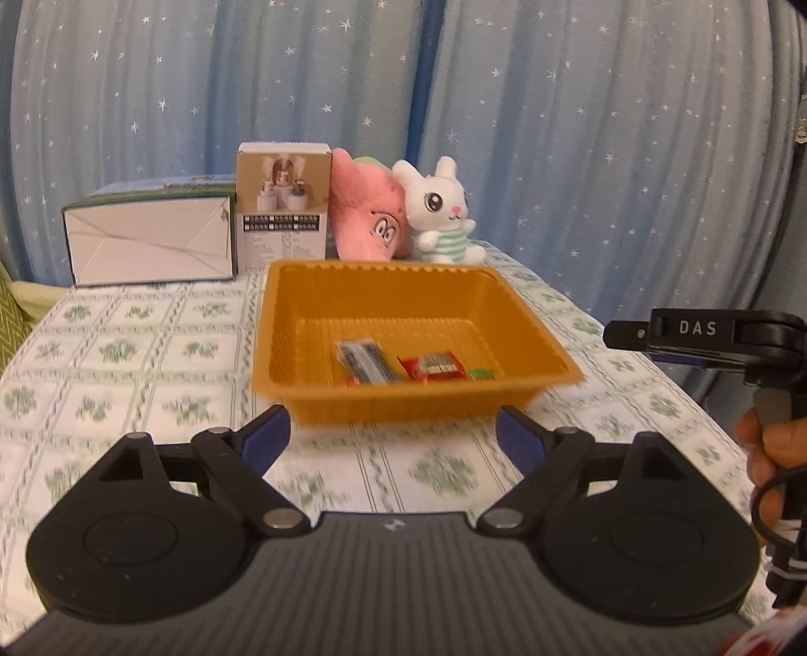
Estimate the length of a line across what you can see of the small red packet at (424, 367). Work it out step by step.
Real size ~ 5.3 cm
Endpoints: (404, 369), (461, 364)
Size in pixels = sqrt((461 - 404)**2 + (369 - 364)**2) = 57 px
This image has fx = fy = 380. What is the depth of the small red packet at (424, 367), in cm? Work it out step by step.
Depth = focal length * real size / size in pixels = 380 * 5.3 / 57 = 35.3 cm
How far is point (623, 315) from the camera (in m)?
1.02
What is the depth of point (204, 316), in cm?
41.3
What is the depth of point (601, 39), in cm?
59.1
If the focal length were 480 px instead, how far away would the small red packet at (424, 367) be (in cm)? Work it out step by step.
Depth = focal length * real size / size in pixels = 480 * 5.3 / 57 = 44.6 cm
